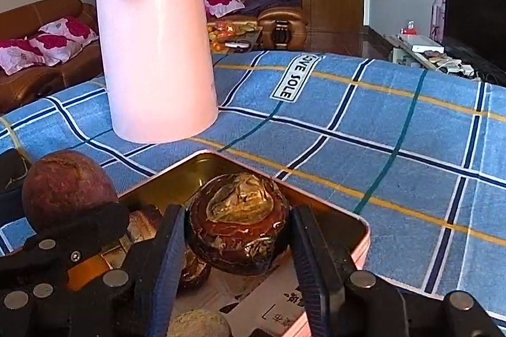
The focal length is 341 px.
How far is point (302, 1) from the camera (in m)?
4.080
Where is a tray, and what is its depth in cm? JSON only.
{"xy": [342, 224], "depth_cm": 19.9}
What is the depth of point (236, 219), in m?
0.108
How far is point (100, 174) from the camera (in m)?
0.153
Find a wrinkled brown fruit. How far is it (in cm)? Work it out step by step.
Pixel: (238, 226)
Edge pixels: (235, 274), (241, 172)
Span in pixels = sqrt((241 - 235)^2 + (274 - 172)^2) = 102 px
True span: about 3.5 cm
Depth = focal length * true span / span in pixels = 341 * 3.5 / 102 = 11.7 cm
